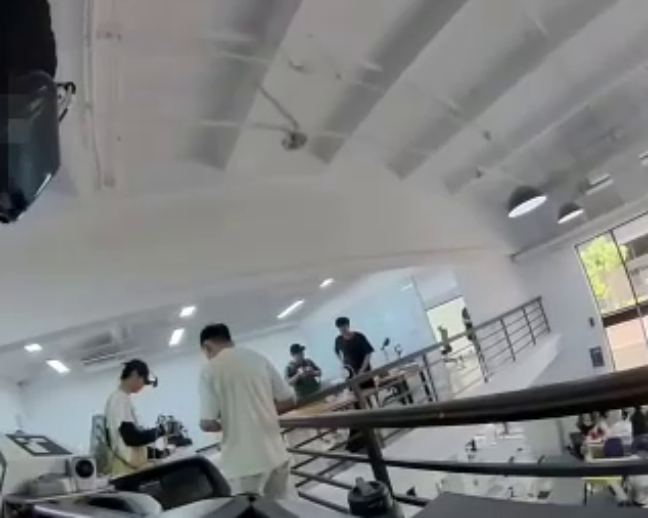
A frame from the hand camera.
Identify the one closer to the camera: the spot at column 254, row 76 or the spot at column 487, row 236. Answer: Should be the spot at column 254, row 76.
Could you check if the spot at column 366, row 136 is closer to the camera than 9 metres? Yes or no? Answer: yes
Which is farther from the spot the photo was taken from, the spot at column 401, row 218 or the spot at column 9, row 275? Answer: The more distant is the spot at column 401, row 218.
